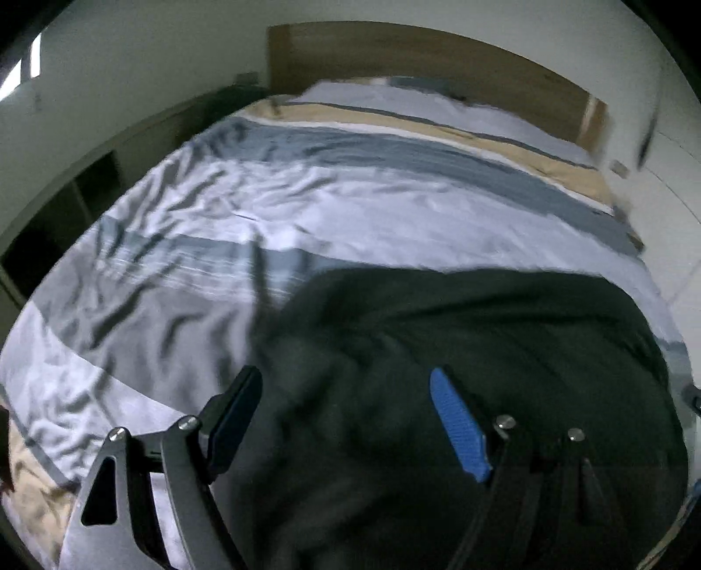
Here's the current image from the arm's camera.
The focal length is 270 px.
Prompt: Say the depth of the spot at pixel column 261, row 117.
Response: 0.828 m

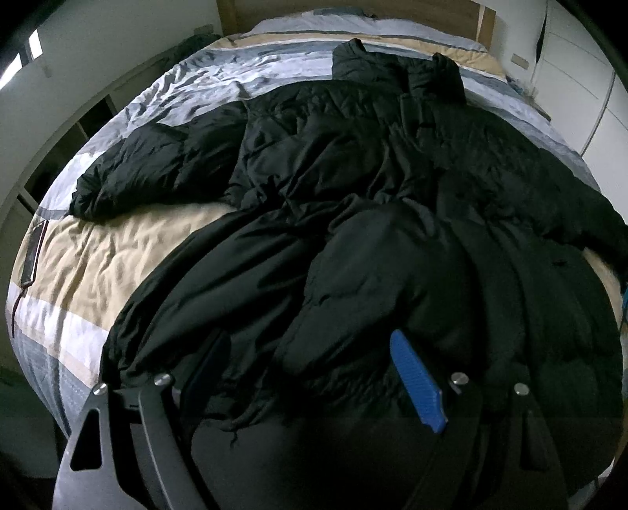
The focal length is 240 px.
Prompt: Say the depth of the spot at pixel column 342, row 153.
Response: 0.198 m

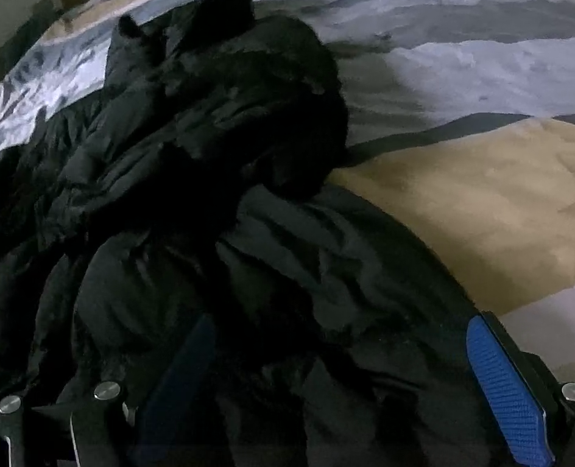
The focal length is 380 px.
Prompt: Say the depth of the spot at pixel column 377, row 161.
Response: 0.332 m

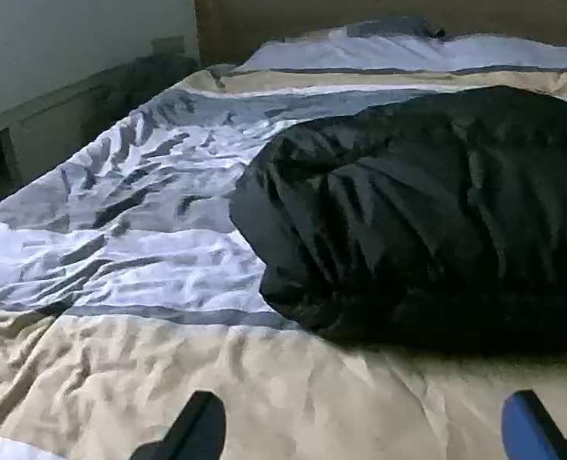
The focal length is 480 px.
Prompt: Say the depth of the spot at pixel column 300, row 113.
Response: 1.195 m

